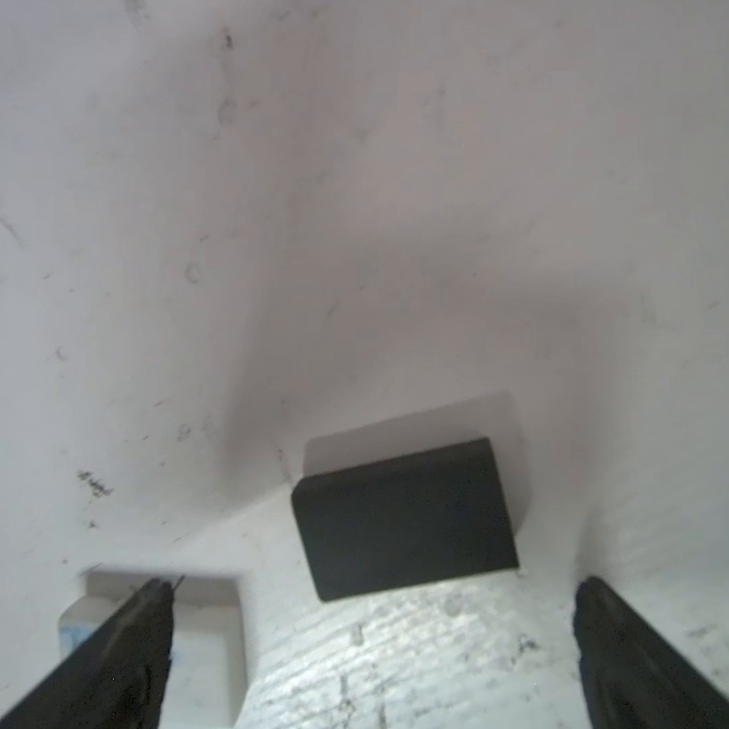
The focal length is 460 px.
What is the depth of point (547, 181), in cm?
9.2
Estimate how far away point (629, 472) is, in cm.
9.8
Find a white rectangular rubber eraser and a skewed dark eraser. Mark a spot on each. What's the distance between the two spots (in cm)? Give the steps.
White rectangular rubber eraser: at (209, 659), depth ≈ 11.6 cm
Skewed dark eraser: at (402, 521), depth ≈ 9.6 cm
Gap in the image plane ≈ 6.3 cm
Depth gap = 11.6 - 9.6 = 2.0 cm
Total distance = √(gap in the image plane² + depth gap²) = √(6.3² + 2.0²) = 6.6 cm
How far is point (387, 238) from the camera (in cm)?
9.8
